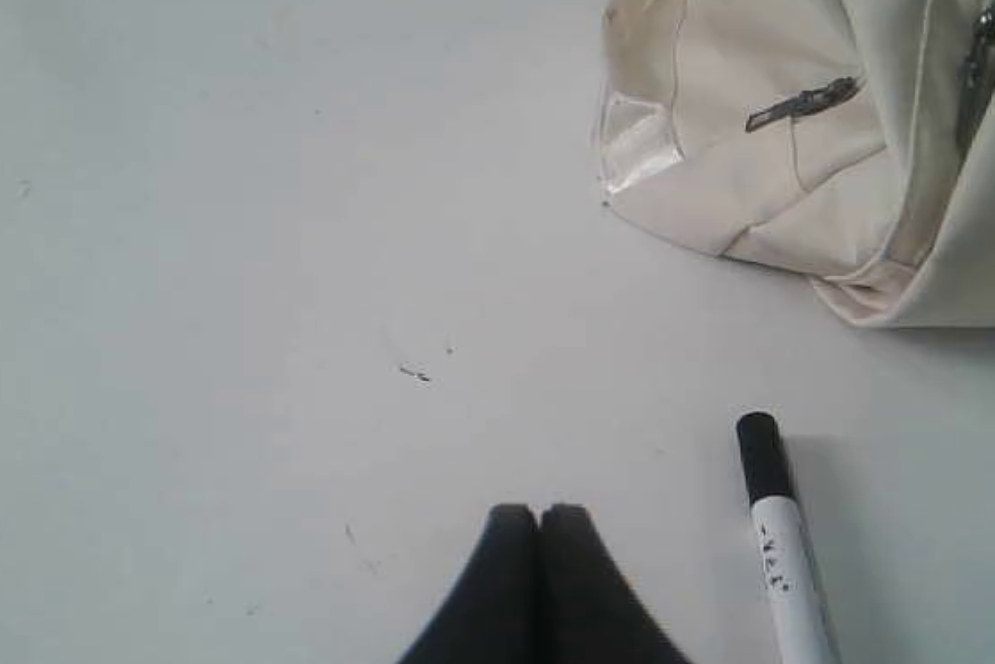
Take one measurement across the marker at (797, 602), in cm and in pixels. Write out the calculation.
Real span ≈ 1.3 cm
Edge pixels: (772, 608), (822, 598)
Apparent span = √((822 − 772)² + (608 − 598)²) = 51 px
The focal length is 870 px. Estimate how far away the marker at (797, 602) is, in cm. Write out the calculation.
Distance from the camera = focal length × real span / apparent span = 870 × 1.3 / 51 = 22.2 cm
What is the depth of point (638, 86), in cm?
40.1
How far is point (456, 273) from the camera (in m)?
0.363
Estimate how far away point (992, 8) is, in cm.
21.2
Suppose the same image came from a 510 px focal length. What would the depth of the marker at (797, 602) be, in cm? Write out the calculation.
Distance from the camera = focal length × real span / apparent span = 510 × 1.3 / 51 = 13.0 cm
